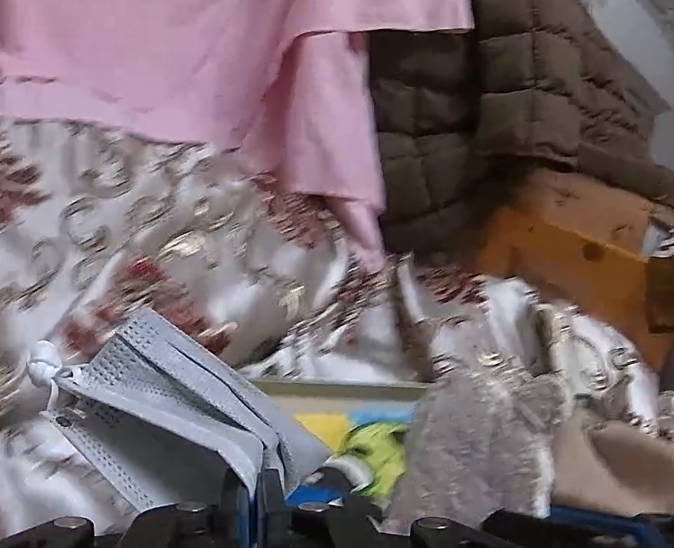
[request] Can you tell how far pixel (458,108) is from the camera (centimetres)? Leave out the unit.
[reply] 77.8
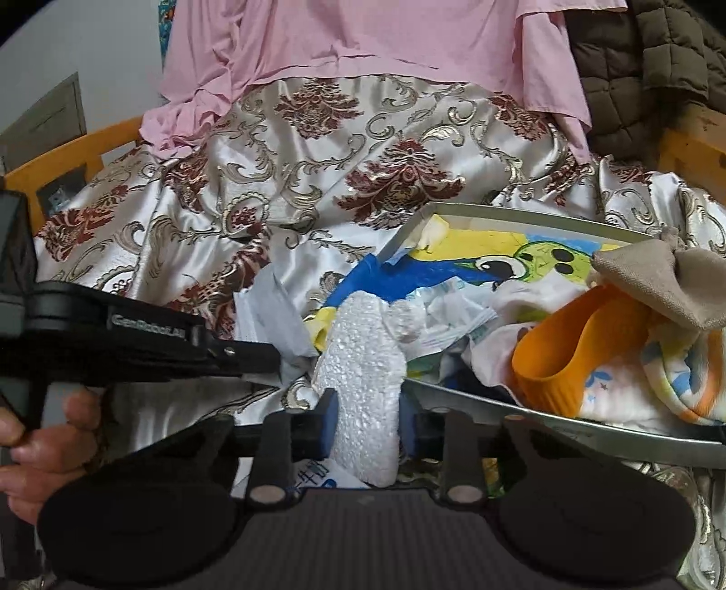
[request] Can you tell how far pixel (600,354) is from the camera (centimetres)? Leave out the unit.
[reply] 15.8
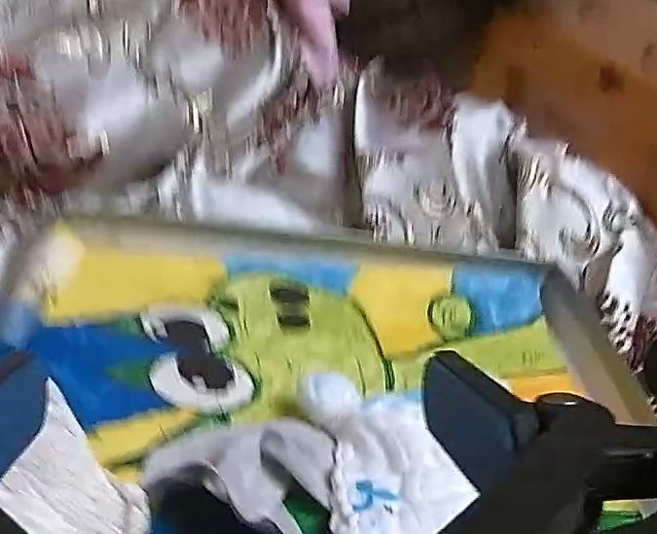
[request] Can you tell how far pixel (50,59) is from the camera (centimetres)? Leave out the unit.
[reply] 50.3
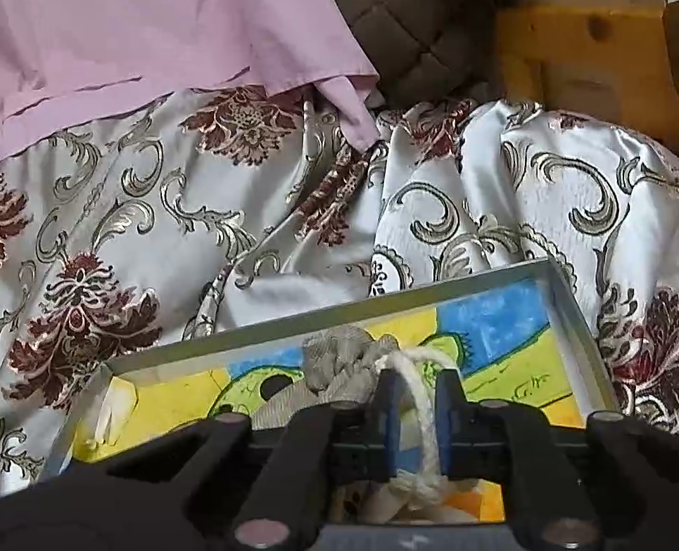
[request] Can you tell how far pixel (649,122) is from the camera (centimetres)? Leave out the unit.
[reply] 35.1
